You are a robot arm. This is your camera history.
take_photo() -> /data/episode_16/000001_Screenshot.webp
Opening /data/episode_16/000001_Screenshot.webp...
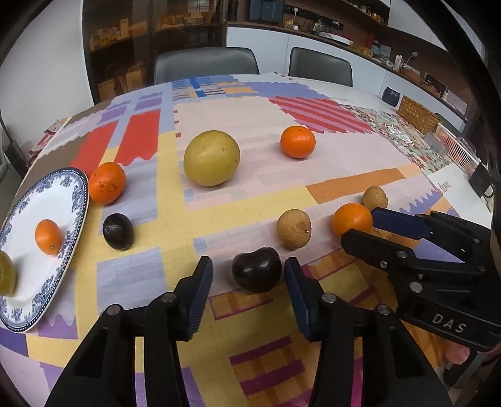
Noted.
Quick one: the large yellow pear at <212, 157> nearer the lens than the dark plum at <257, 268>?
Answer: no
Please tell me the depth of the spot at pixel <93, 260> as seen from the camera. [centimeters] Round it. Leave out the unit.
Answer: 11
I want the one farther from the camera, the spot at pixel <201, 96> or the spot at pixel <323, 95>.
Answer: spot at pixel <323, 95>
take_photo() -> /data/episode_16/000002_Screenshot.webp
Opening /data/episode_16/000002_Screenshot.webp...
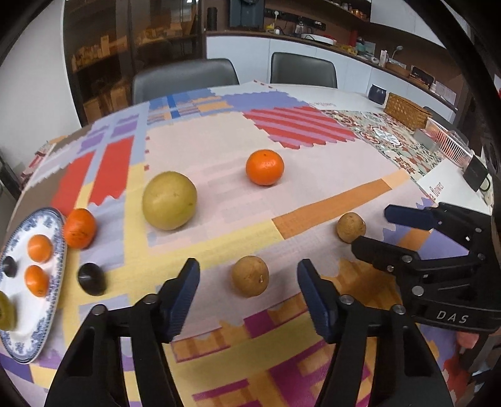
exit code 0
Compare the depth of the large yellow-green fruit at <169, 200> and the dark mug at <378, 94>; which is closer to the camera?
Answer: large yellow-green fruit
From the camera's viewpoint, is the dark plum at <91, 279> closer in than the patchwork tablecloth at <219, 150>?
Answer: yes
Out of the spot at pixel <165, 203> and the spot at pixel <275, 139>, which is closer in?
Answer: spot at pixel <165, 203>
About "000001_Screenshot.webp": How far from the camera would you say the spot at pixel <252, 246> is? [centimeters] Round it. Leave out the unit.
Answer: 14
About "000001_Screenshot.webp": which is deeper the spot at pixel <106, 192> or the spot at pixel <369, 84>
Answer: spot at pixel <369, 84>
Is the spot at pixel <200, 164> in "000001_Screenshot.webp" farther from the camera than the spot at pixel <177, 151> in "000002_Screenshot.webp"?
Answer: no
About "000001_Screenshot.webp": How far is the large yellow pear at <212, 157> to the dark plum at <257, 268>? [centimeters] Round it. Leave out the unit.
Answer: 9
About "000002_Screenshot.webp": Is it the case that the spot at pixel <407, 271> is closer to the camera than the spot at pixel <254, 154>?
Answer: yes
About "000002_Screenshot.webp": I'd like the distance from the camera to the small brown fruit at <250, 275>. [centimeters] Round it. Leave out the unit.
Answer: 12
